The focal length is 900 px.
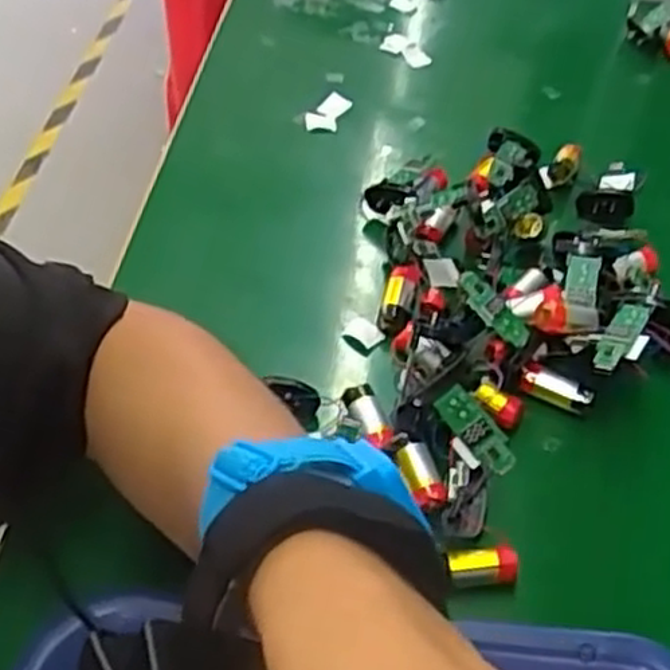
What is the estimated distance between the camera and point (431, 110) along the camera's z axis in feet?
1.954

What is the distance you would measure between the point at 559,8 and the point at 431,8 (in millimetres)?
104

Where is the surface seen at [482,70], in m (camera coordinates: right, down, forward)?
(0.105, -0.188, 0.632)

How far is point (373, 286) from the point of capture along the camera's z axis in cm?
49.2

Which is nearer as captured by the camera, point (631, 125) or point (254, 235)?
point (254, 235)

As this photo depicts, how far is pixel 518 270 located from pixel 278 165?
168 mm

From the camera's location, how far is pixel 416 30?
0.654 metres

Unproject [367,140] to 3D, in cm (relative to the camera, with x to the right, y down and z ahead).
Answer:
(2.1, -12.3, 56.7)

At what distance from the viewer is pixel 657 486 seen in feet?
1.464

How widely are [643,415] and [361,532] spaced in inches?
11.12

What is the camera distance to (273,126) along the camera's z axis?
1.899 ft

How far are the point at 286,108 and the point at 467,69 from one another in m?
0.142

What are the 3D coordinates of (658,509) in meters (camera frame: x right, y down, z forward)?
(0.163, 0.088, 0.443)

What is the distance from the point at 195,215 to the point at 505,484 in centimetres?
23.8

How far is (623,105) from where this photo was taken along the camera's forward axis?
616 millimetres

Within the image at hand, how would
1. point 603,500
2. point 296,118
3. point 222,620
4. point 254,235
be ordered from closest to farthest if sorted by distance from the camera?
point 222,620 → point 603,500 → point 254,235 → point 296,118

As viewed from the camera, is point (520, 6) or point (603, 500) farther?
point (520, 6)

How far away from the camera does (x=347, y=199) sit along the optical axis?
0.527m

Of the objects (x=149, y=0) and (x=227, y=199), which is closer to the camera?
(x=227, y=199)

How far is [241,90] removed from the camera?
23.76 inches

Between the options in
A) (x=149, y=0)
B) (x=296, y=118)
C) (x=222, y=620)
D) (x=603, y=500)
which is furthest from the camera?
(x=149, y=0)

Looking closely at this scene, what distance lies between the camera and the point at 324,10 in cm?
66.4

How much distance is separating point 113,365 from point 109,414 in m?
0.017
